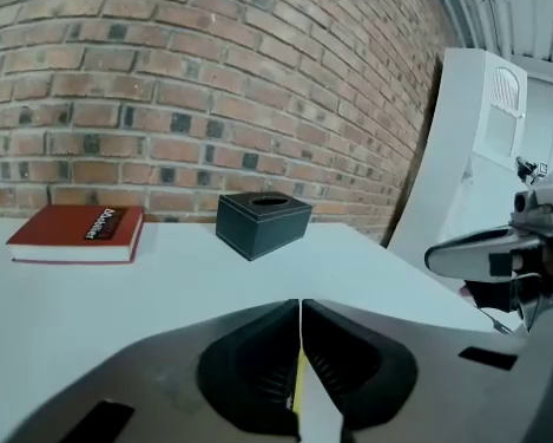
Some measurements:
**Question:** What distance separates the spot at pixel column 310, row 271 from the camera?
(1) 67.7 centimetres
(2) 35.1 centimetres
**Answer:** 2

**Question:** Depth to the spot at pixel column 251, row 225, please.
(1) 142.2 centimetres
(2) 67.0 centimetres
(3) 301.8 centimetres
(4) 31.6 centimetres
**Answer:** 4

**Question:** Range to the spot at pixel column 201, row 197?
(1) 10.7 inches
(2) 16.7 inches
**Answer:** 2

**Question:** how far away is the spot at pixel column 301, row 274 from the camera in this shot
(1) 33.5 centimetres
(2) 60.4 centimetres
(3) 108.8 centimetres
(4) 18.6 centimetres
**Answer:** 1

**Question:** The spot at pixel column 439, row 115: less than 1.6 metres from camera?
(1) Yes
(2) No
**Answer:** 1

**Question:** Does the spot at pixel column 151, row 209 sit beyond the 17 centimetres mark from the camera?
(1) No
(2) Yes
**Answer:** 2

